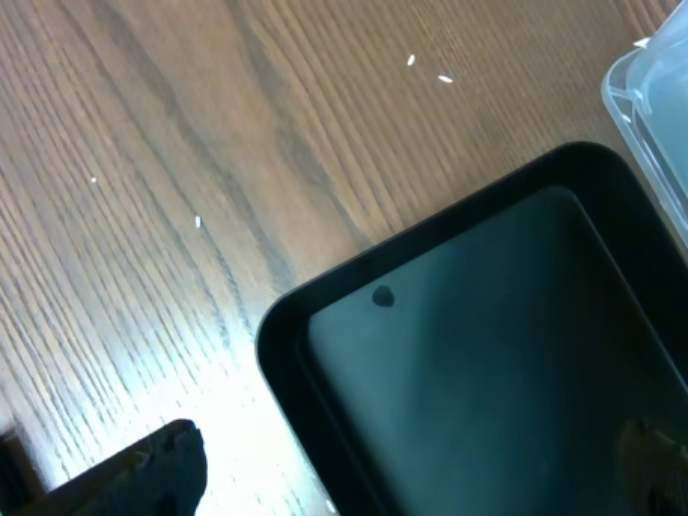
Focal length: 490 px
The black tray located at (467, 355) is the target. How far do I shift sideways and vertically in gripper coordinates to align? In the gripper's frame, pointing the fingers straight at the black tray located at (467, 355) calls for a shift of 3.1 cm to the right and 7.6 cm down.
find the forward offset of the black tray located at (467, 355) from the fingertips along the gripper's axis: The black tray located at (467, 355) lies ahead of the gripper tips, along the gripper axis, by 13.5 cm.
